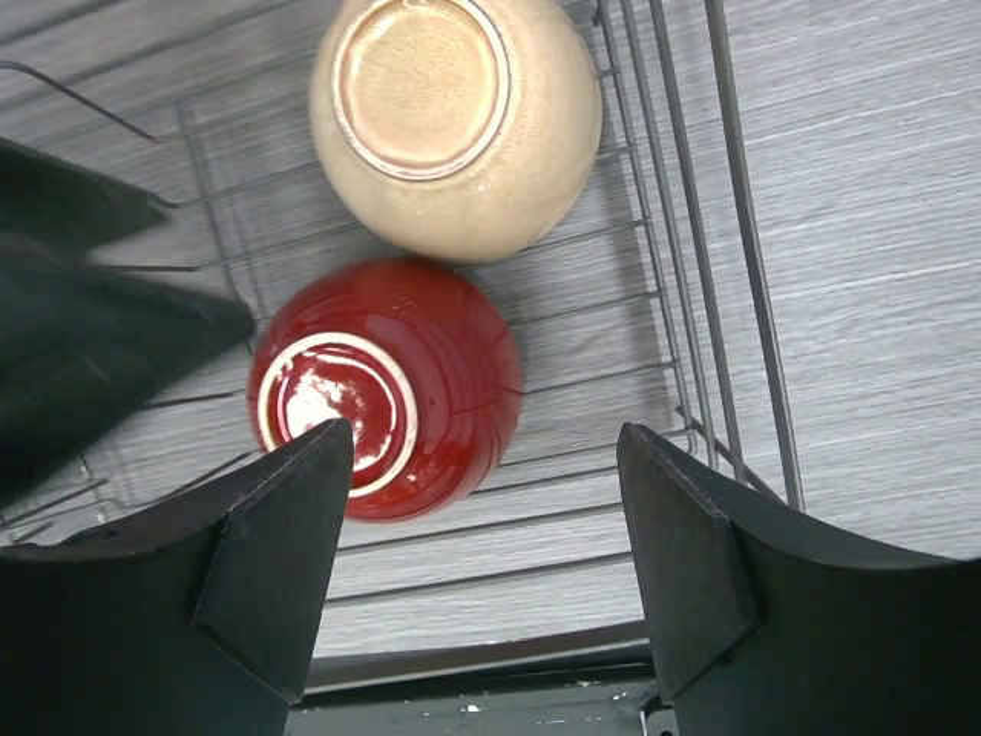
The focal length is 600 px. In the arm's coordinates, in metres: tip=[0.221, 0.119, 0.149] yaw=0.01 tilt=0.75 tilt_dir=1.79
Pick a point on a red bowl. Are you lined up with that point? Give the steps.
Red bowl: at (393, 345)
Going straight down, the gripper lands at: (542, 365)
Gap right in the picture ≈ -0.043 m
Gap up in the picture ≈ 0.016 m
Picture right, in the arm's axes = (cos(yaw), sin(yaw)) = (cos(0.01), sin(0.01)) = (1.000, 0.010)
Picture up, in the arm's axes = (-sin(yaw), cos(yaw)) = (-0.010, 1.000)
Move = gap right × picture right + gap up × picture up = -0.043 × (1.000, 0.010) + 0.016 × (-0.010, 1.000) = (-0.043, 0.016) m
Goal = tip + move = (0.221, 0.119) + (-0.043, 0.016) = (0.178, 0.135) m
Length of the move = √((-0.043)² + 0.016²) = 0.046 m
Lined up (within 0.02 m)? 0.046 ≥ 0.02, so no
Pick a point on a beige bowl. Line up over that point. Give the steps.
Beige bowl: at (457, 115)
Going straight down, the gripper lands at: (542, 365)
Gap right in the picture ≈ -0.020 m
Gap up in the picture ≈ 0.091 m
Picture right, in the arm's axes = (cos(yaw), sin(yaw)) = (cos(0.01), sin(0.01)) = (1.000, 0.010)
Picture up, in the arm's axes = (-sin(yaw), cos(yaw)) = (-0.010, 1.000)
Move = gap right × picture right + gap up × picture up = -0.020 × (1.000, 0.010) + 0.091 × (-0.010, 1.000) = (-0.021, 0.091) m
Goal = tip + move = (0.221, 0.119) + (-0.021, 0.091) = (0.200, 0.210) m
Length of the move = √((-0.021)² + 0.091²) = 0.093 m
Already lined up (within 0.02 m)? 0.093 ≥ 0.02, so no
